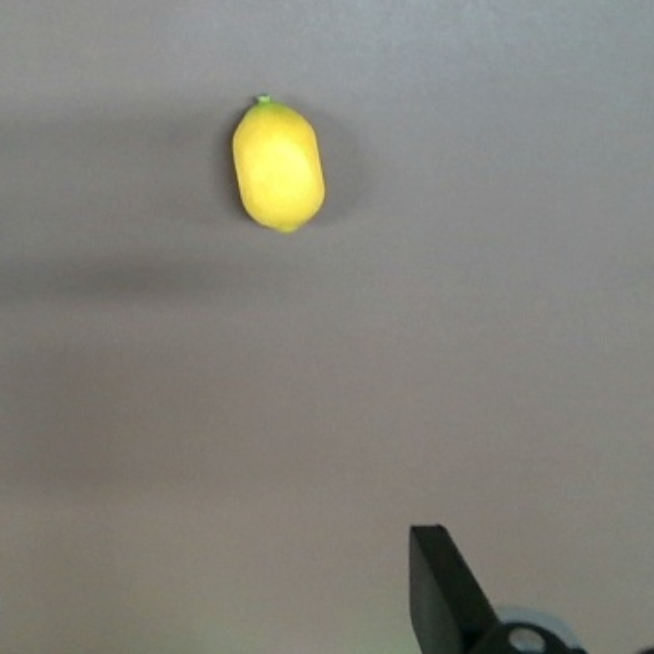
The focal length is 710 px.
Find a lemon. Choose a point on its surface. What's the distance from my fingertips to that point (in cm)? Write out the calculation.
Where the fingertips would meet: at (203, 536), depth ≈ 16.4 cm
Lemon: at (281, 166), depth ≈ 45.3 cm
Forward = object depth - fingertip depth = 45.3 - 16.4 = 28.9 cm
Right of the fingertips ≈ 3.1 cm
Down from the fingertips ≈ -13.2 cm
Distance = √(forward² + right² + down²) = √(28.9² + 3.1² + (-13.2)²) = 31.9 cm
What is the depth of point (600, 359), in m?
0.547
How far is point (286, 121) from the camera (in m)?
0.455
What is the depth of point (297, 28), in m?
0.481
